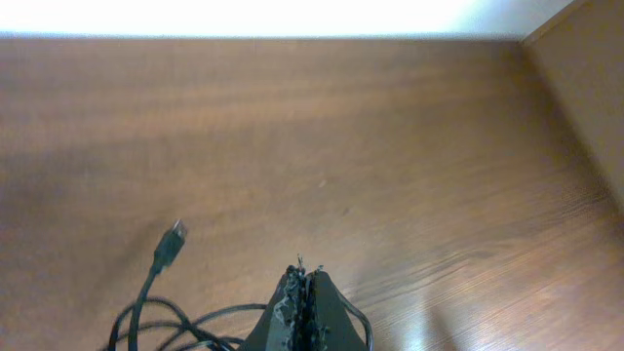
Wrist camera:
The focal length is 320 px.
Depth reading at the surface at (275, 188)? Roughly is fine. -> 16 inches or so.
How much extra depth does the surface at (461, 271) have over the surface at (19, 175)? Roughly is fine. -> It's 6 inches deeper.
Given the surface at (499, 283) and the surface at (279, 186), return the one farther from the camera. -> The surface at (499, 283), by depth.
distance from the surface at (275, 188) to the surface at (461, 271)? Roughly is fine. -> roughly 12 inches
